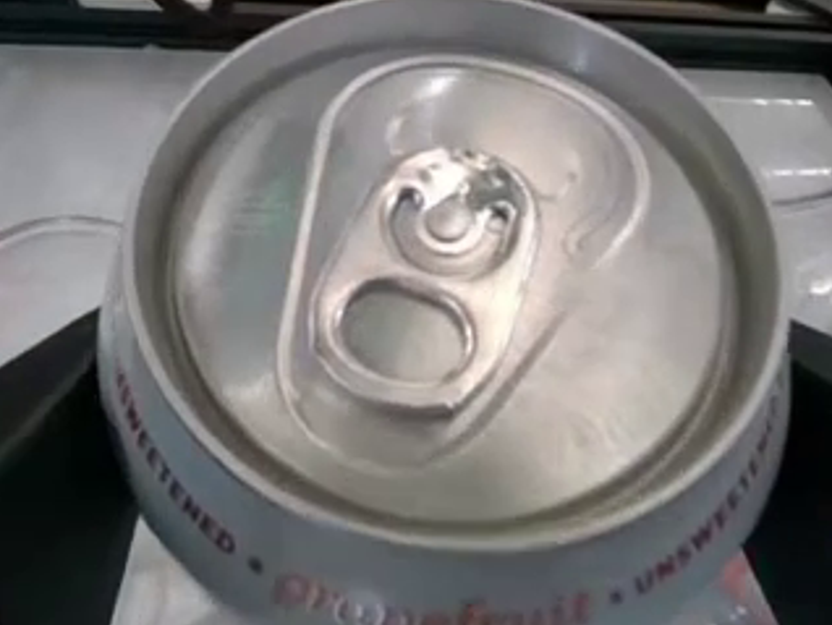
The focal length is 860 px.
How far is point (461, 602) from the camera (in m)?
0.072
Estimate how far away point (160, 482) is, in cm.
7.6
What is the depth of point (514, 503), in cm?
7.3
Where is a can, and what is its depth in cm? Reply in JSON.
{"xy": [443, 325], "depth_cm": 7.9}
